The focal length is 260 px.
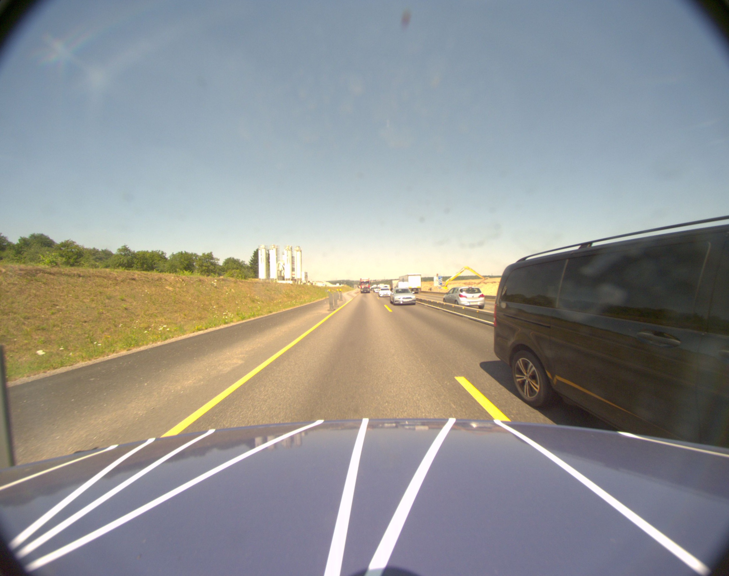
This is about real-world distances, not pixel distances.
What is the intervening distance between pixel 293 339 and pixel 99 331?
314 inches

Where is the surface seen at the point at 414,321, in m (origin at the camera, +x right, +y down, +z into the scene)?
(2.24, 1.44, 11.91)

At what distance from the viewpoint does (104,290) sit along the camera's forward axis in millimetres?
12641

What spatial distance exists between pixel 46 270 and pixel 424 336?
1626cm

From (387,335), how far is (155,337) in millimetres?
9786

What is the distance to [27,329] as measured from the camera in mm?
8363

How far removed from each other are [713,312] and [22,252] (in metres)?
132

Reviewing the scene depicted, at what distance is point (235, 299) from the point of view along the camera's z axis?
72.3ft

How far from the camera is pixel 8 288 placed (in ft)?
30.5

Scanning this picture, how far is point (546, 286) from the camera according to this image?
2.93 meters

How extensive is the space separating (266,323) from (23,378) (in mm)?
8044

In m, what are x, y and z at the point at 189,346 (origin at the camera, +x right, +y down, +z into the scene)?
(-5.59, 1.78, 8.12)

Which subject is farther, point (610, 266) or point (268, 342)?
point (268, 342)

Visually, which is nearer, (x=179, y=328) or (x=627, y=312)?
(x=627, y=312)

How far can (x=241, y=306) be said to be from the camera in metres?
21.3

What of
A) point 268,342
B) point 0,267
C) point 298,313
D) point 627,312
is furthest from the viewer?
point 298,313

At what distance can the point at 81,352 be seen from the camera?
828 centimetres

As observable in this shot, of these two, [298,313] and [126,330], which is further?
[298,313]

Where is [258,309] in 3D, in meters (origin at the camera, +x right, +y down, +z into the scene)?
(-9.41, 1.60, 22.52)

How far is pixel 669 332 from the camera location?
1763 mm

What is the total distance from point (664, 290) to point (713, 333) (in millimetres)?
599

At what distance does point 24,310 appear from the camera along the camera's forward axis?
29.2ft

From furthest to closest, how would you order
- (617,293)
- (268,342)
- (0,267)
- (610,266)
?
(0,267) → (268,342) → (610,266) → (617,293)
